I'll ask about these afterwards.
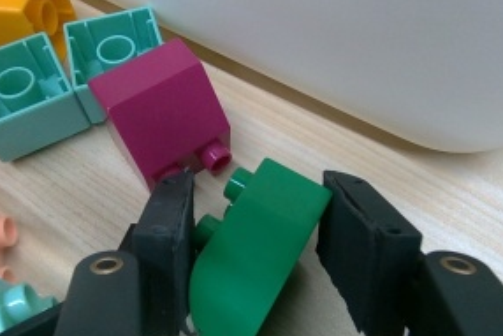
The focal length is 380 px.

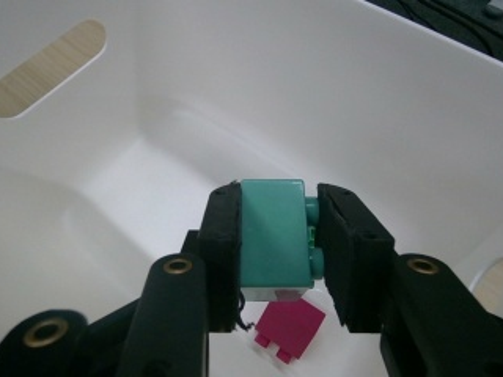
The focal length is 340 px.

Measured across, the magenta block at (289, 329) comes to three centimetres.
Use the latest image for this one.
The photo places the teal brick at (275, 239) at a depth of nine centimetres.
